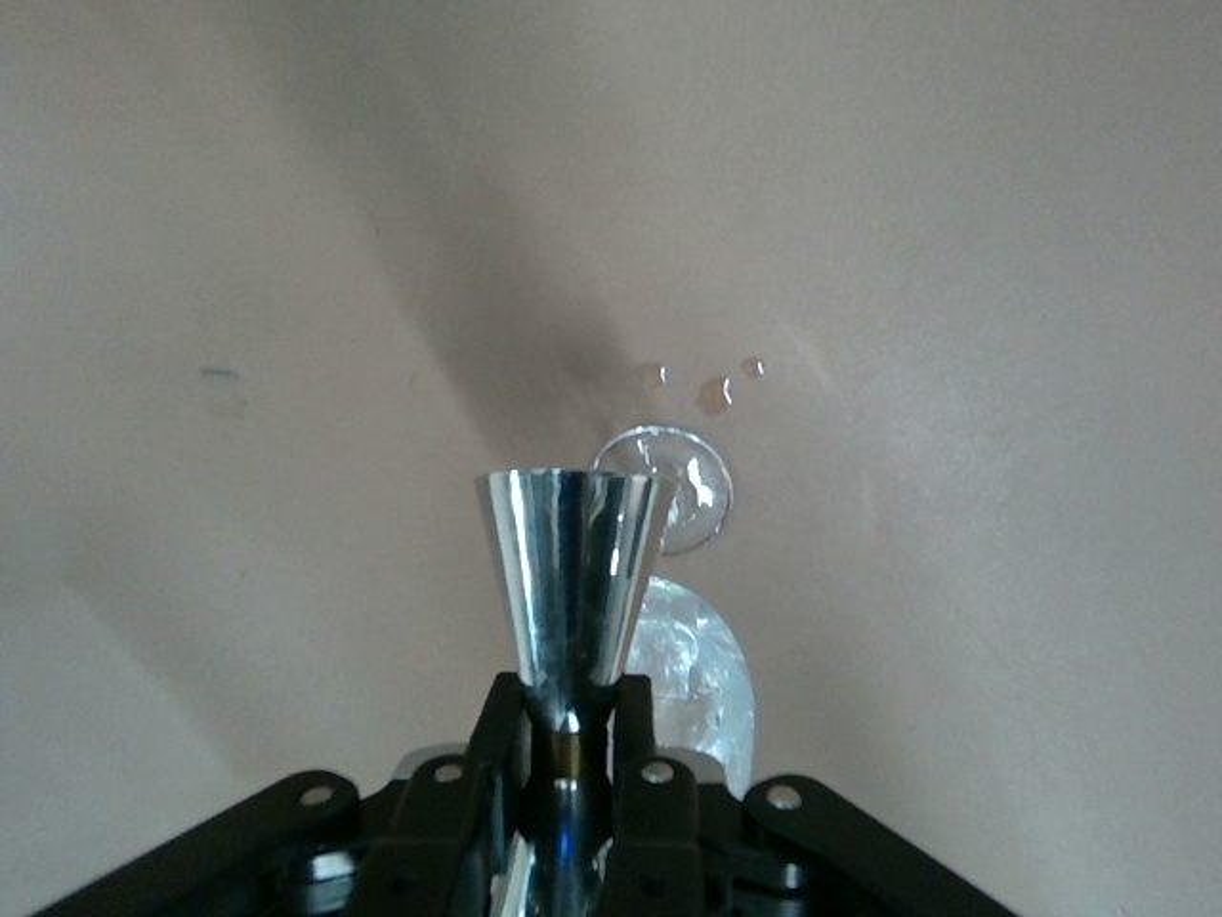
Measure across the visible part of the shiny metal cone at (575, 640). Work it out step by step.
True span ≈ 5.0 cm
Opposite edges: (575, 470), (575, 732)
Apparent span = 732 - 470 = 262 px
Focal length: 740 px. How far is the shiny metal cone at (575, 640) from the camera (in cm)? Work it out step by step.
Depth = focal length × true span / apparent span = 740 × 5.0 / 262 = 14.1 cm
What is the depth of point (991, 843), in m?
0.437
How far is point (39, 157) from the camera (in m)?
0.320
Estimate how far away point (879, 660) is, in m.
0.387
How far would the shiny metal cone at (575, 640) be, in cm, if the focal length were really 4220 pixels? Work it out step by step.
Depth = focal length × true span / apparent span = 4220 × 5.0 / 262 = 80.5 cm
